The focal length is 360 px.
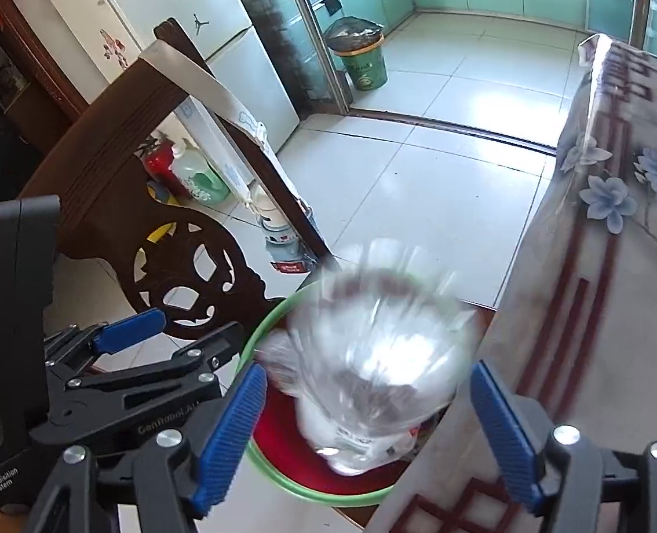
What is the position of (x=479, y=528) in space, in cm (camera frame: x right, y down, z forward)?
(9.1, 16.9, 16.7)

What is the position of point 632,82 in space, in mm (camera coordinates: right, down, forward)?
(394, -254, 296)

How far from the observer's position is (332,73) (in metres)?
1.507

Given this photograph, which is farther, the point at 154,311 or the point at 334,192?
the point at 334,192

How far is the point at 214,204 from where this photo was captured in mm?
1656

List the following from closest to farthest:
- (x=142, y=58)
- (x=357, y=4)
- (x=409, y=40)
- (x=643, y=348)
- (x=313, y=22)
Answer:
(x=643, y=348)
(x=142, y=58)
(x=313, y=22)
(x=357, y=4)
(x=409, y=40)

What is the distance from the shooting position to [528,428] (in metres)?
0.071

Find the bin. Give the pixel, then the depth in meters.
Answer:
(267, 466), 0.302 meters

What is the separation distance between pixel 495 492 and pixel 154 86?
49.8 centimetres

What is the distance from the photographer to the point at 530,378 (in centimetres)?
20.5

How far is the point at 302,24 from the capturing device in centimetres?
130.9

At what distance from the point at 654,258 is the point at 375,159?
51.67 inches

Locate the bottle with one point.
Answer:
(372, 362)

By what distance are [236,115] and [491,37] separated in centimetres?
211.5

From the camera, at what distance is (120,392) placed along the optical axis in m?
0.120

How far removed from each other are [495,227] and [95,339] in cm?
115.5

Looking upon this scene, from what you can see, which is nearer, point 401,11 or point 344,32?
point 344,32

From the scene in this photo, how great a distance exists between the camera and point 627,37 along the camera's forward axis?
126.2 cm

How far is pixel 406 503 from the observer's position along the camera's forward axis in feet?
0.664

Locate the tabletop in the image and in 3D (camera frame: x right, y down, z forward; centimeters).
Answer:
(632,287), at (23.3, 1.5, 20.1)
